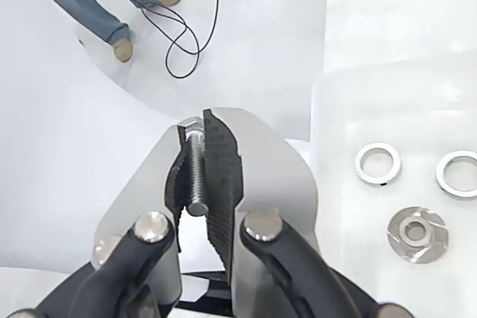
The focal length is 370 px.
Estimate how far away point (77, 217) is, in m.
0.317
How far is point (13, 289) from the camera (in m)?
1.673
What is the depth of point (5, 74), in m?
0.247
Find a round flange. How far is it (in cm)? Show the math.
Location: (416, 233)
Edges: (388, 234), (447, 234)
Apparent size = 447 − 388 = 59 px
True size ≈ 5.7 cm
Depth = focal length × true size ÷ apparent size = 370 × 5.7 ÷ 59 = 35.7 cm
